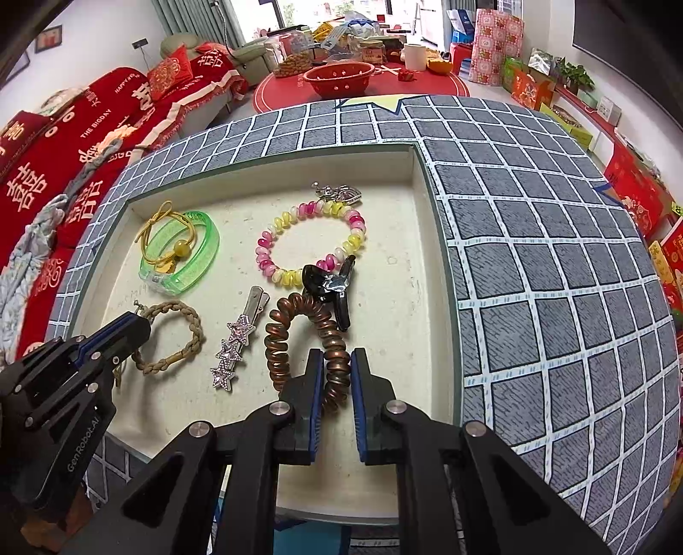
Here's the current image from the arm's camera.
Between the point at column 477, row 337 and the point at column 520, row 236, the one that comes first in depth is the point at column 477, row 337.
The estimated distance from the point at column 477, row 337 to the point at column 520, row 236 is 86 mm.
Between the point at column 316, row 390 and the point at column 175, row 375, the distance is 110 mm.
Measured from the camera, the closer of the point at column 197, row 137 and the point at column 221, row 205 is the point at column 221, row 205.
